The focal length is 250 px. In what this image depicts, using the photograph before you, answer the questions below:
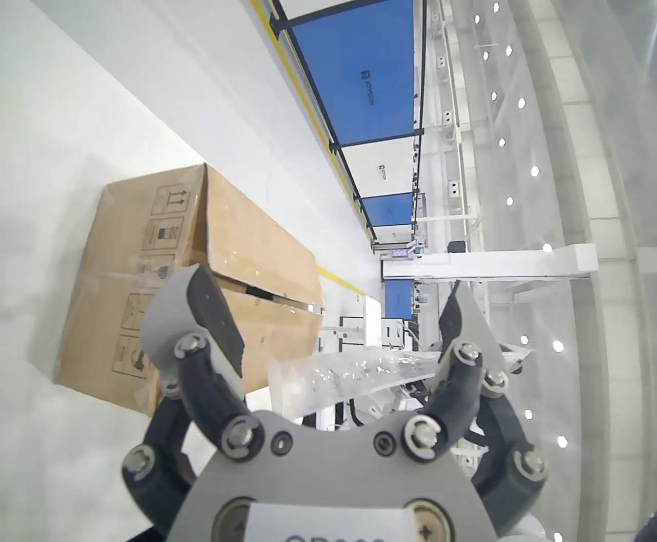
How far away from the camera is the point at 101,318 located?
0.230m

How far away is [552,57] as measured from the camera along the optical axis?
4085 millimetres

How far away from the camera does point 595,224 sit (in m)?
4.738

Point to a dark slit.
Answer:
(256, 293)

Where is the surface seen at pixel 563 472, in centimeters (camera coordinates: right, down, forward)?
(464.2, 409.8, 438.3)

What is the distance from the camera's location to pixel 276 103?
5.912ft

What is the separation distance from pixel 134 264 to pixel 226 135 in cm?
135.9

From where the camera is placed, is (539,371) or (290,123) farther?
(539,371)

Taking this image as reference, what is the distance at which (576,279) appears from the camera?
5.202m

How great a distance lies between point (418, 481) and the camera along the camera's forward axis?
51 millimetres

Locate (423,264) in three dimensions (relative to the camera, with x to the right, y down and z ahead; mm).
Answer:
(2439, -184, 6692)

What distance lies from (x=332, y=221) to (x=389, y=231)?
284.2 centimetres

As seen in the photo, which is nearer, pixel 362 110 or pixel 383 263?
pixel 362 110

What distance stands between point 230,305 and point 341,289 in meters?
3.157

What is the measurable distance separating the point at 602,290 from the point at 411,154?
511.7cm

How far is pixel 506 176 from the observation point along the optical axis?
594.3 cm

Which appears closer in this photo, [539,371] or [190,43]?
[190,43]

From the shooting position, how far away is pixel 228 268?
234mm
